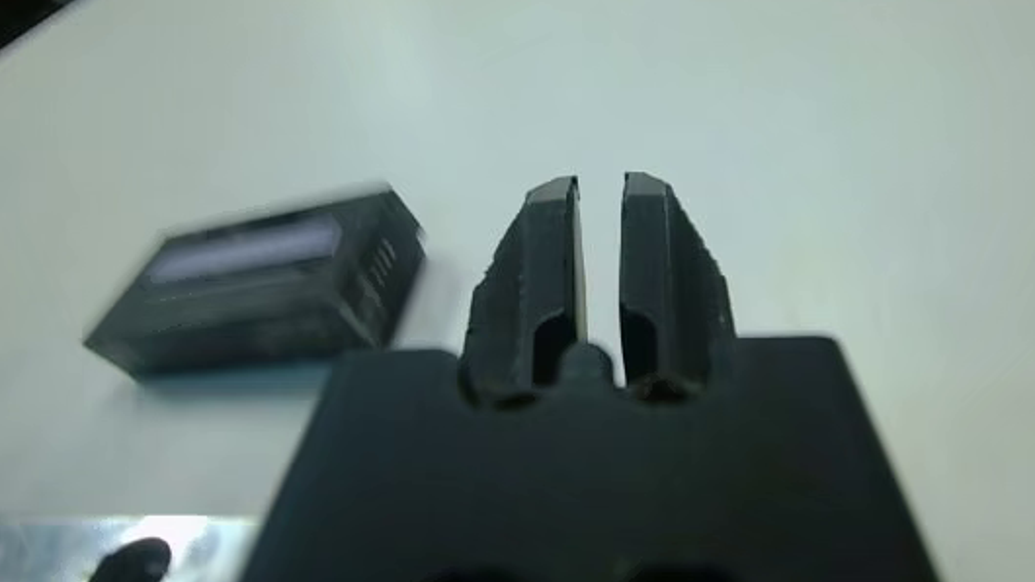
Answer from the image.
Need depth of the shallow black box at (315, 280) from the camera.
18.9 cm
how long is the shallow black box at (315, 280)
12.3 cm
